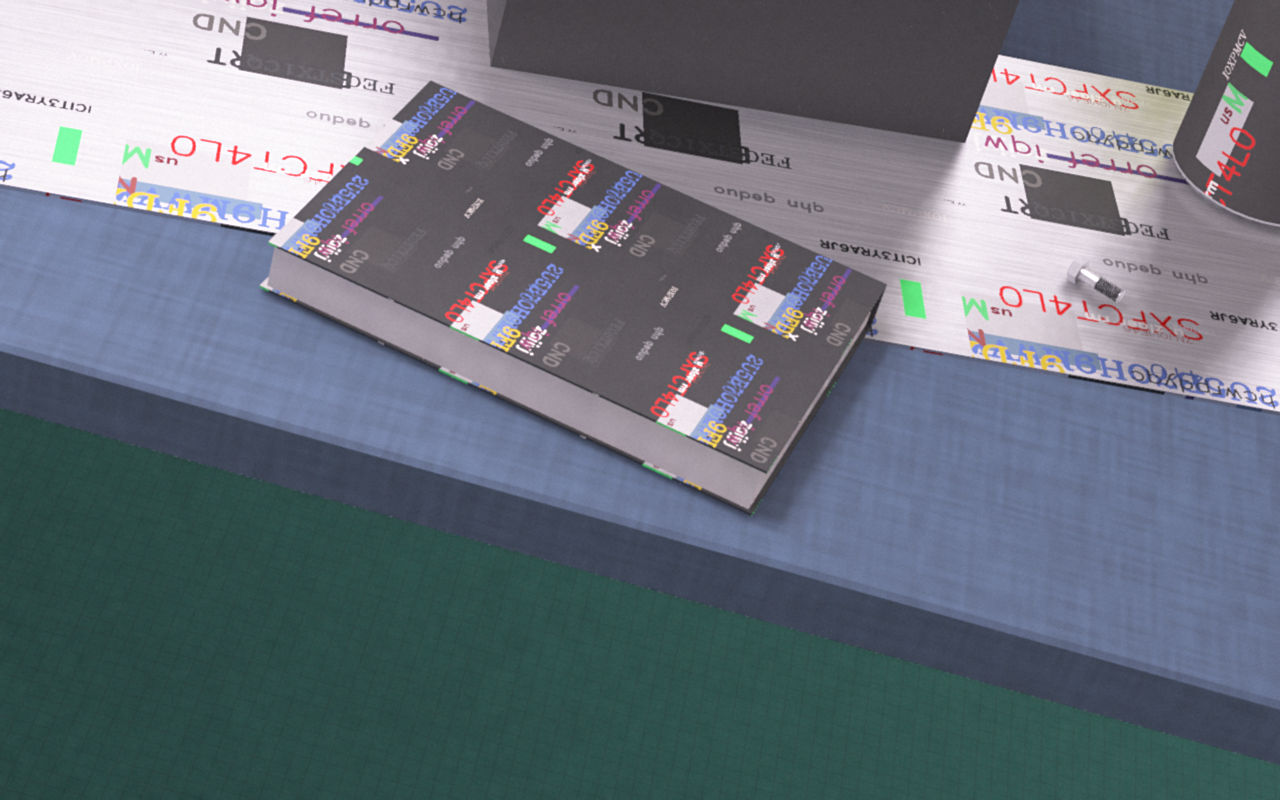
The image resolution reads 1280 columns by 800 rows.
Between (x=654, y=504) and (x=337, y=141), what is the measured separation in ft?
0.690

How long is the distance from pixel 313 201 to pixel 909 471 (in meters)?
0.231

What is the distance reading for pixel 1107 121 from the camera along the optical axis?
1.229 metres

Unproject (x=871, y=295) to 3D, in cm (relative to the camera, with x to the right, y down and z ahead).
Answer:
(8.5, -3.8, 105.4)

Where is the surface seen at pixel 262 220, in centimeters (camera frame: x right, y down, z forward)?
(-13.6, -6.4, 103.5)

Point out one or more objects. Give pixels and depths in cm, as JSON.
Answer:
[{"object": "book", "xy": [579, 292], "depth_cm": 101.3}]

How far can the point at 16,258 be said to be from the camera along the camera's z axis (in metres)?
0.989

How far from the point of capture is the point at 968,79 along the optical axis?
1.168m

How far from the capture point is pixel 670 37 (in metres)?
1.144

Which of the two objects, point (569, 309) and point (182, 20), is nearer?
point (569, 309)

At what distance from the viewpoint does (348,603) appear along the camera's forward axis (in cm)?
201.2

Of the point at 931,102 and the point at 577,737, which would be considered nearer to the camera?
the point at 931,102

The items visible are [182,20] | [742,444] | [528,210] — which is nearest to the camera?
[742,444]

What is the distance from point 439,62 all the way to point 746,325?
19.8cm

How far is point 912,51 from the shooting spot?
115.7cm

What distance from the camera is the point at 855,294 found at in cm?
105.2

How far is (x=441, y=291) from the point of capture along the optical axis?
0.994 m

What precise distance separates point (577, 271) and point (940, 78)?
0.724 ft
